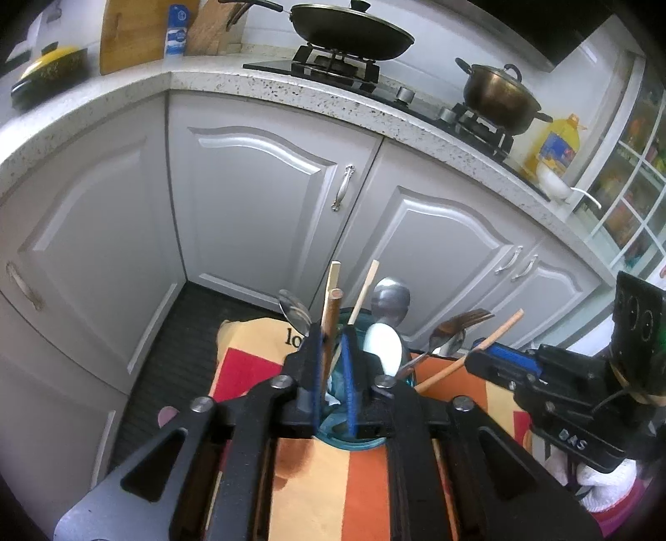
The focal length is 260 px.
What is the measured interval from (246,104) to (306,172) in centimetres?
18.1

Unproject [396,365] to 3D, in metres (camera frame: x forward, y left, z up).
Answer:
(0.203, -0.057, -0.079)

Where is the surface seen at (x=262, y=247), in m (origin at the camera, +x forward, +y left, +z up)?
(0.648, 0.174, 0.064)

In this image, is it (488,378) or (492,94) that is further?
(492,94)

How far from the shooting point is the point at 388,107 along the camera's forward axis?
0.381m

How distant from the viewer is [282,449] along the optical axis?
250mm

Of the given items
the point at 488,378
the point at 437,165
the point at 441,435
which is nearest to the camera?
the point at 441,435

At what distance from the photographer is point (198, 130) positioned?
1.382 feet

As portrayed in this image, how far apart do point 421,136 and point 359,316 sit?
1.050 ft

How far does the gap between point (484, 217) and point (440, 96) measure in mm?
597

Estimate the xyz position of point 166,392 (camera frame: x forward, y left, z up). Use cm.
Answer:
(61.7, 50.8, -37.5)

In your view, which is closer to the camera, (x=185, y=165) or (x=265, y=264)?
(x=185, y=165)

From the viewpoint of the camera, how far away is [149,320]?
628mm

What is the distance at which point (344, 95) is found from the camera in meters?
0.349

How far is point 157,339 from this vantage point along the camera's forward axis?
2.324ft

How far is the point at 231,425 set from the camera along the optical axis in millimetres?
63

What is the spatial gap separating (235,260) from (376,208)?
16.76 inches

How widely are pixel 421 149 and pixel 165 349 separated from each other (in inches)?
35.42

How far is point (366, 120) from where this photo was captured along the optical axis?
1.179 feet

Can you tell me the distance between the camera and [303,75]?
379mm

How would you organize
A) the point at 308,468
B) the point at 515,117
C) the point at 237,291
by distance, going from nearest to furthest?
1. the point at 308,468
2. the point at 515,117
3. the point at 237,291

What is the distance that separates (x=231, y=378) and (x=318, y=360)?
0.250 metres

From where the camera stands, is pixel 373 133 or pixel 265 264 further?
pixel 265 264
